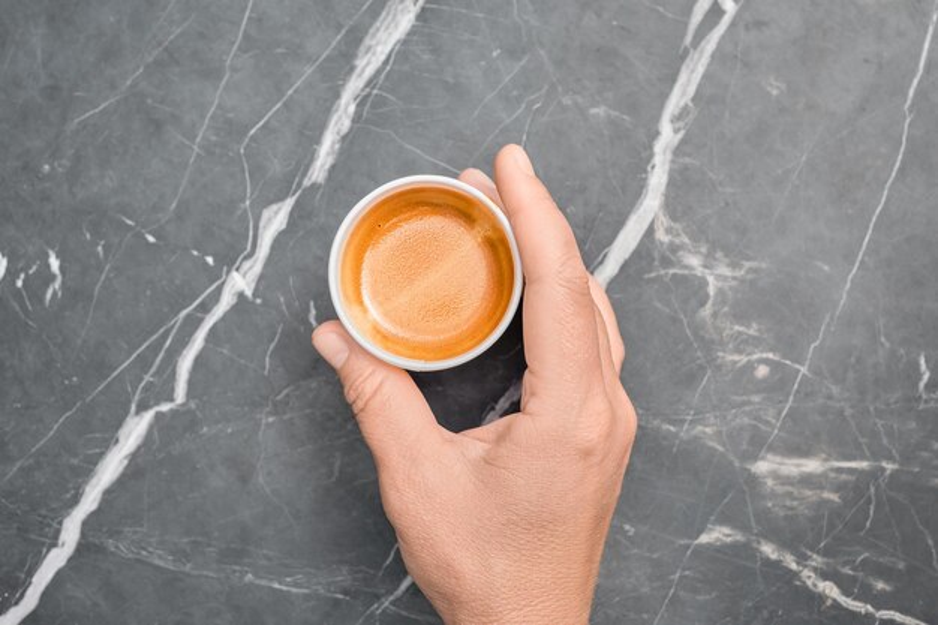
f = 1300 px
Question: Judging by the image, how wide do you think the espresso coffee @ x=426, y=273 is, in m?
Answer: Around 0.057 meters across.

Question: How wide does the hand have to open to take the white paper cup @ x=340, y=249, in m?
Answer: Best guess: 0.061 meters.

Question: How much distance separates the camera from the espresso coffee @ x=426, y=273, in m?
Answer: Depth: 0.426 meters.

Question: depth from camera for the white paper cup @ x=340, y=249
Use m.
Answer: About 0.412 meters.

